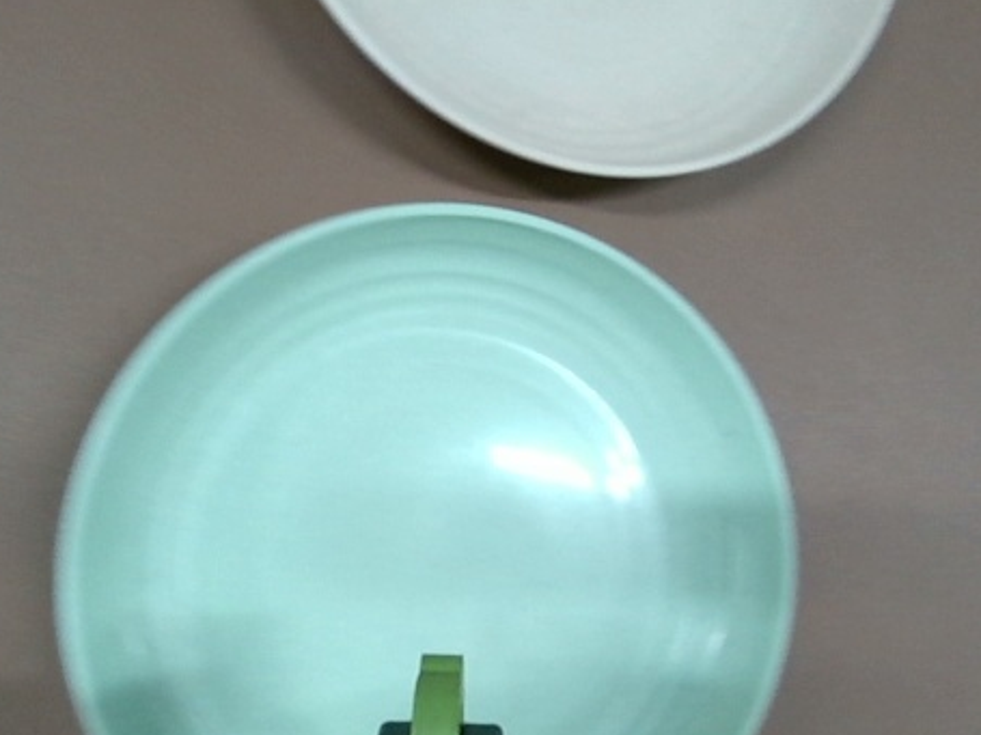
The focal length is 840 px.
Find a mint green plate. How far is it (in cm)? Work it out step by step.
Location: (430, 430)
Endpoints: (61, 530), (792, 530)
Size in the image = 792 - 61 = 731 px
Actual size ≈ 19.6 cm
Depth = focal length * actual size / size in the image = 840 * 19.6 / 731 = 22.5 cm
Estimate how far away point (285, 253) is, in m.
0.208
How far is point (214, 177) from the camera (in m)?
0.228
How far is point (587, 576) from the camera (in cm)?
25.1
